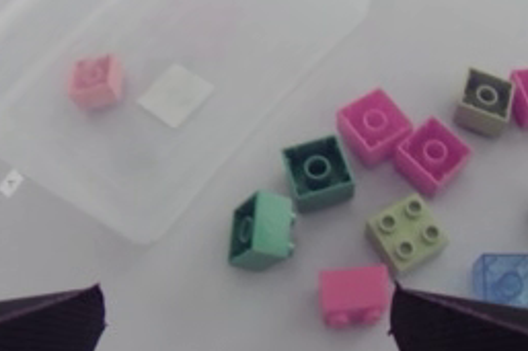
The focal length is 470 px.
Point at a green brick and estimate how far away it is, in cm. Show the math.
Pixel: (403, 232)
Edges: (389, 208), (422, 263)
Apparent size = sqrt((422 - 389)^2 + (263 - 208)^2) = 64 px
Physical size: about 3.2 cm
Depth = focal length * physical size / apparent size = 470 * 3.2 / 64 = 23.5 cm
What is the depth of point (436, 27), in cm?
29.9
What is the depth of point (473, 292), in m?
0.214
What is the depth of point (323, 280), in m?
0.205
